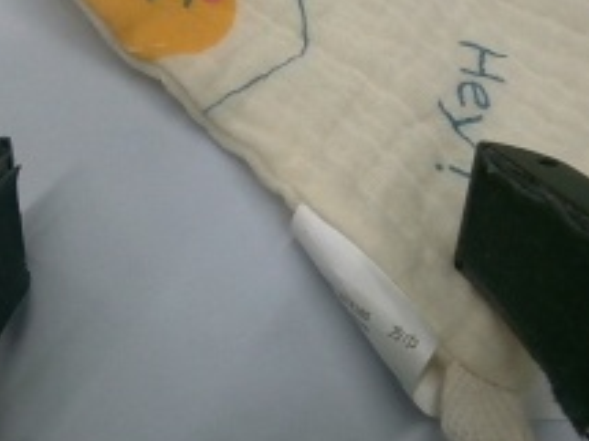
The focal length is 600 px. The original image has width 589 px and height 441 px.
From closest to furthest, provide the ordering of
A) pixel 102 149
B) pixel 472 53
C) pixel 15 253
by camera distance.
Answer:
1. pixel 15 253
2. pixel 102 149
3. pixel 472 53

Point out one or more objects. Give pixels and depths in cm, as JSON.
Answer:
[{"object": "white care label", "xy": [362, 308], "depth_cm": 10.3}]

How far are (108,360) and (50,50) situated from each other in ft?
0.213

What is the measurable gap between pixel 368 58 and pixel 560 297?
66 millimetres

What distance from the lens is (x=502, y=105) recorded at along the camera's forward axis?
0.127 metres

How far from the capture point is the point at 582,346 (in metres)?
0.076

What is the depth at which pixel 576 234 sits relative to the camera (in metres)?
0.076

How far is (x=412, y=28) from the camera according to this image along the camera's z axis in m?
0.131

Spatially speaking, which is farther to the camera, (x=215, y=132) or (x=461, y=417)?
(x=215, y=132)

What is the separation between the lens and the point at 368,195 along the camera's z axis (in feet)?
0.369

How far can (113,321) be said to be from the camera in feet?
0.319

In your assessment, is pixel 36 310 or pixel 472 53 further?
pixel 472 53

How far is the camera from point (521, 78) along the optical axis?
13.0 cm

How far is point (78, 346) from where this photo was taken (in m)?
0.094

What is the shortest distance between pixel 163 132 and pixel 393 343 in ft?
0.185

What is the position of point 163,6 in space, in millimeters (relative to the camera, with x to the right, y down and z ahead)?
(-27, -44, 118)

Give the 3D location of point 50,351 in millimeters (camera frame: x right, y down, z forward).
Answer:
(-40, 22, 93)
